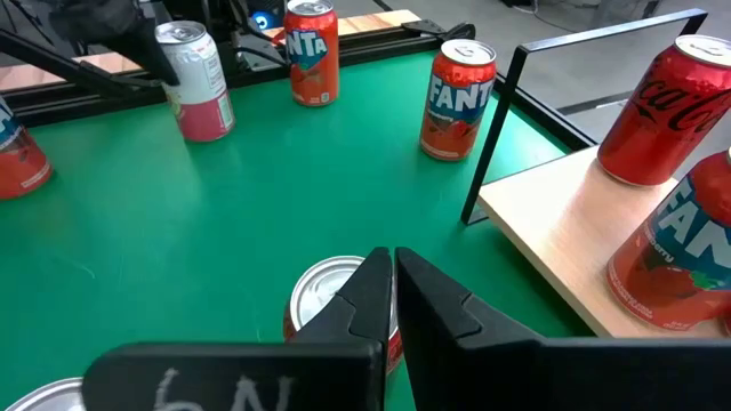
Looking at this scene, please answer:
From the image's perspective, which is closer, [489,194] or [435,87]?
[489,194]

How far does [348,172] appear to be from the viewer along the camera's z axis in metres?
0.418

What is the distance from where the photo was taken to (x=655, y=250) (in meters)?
0.232

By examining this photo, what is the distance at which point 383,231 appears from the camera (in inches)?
14.31

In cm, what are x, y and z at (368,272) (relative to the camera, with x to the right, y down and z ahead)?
(0.1, 1.6, 8.5)

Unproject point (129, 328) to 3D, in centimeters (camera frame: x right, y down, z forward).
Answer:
(-18.2, 9.7, 28.7)

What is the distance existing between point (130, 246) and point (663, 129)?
47.5cm

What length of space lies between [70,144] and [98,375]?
51.8 centimetres

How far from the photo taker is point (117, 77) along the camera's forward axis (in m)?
0.475

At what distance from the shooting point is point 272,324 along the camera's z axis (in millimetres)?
294

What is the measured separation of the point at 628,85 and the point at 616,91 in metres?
0.137

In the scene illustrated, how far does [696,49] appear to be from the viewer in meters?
0.283

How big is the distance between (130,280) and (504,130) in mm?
447

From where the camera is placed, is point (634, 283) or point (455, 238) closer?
point (634, 283)

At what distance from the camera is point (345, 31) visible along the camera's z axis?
2.181 ft

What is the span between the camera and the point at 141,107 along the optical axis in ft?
1.615

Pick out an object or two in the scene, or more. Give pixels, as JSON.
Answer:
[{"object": "red can", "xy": [326, 296]}]
